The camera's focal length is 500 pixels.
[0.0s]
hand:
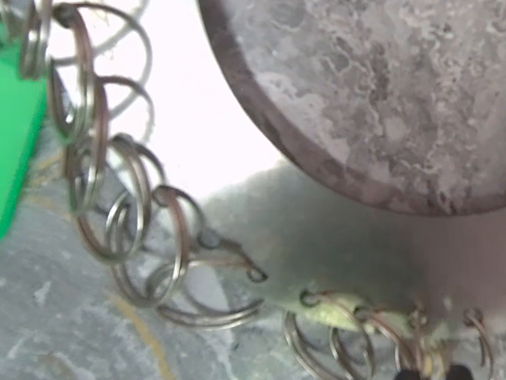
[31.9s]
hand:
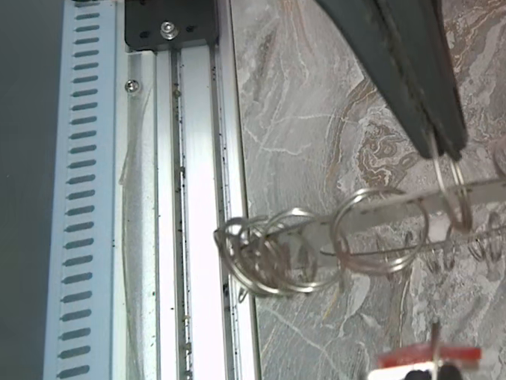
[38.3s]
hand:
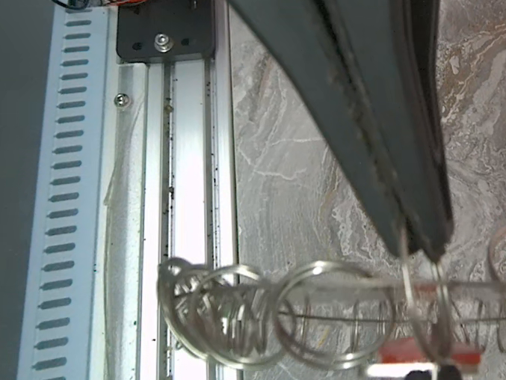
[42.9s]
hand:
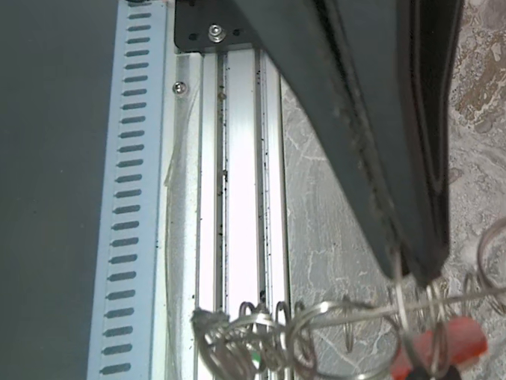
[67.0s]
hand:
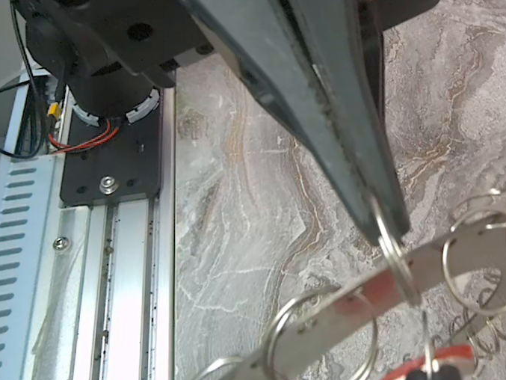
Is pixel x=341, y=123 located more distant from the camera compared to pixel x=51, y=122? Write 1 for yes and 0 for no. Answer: 0
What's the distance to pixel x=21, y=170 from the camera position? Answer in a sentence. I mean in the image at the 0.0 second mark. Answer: It's roughly 0.120 m from the lens.
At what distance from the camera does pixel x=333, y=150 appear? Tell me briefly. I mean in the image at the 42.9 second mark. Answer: Approximately 0.087 m.
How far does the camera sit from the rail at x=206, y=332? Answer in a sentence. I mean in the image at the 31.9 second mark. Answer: The rail at x=206, y=332 sits about 0.387 m away.
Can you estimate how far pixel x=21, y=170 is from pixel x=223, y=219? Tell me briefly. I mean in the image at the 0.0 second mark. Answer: Around 0.039 m.
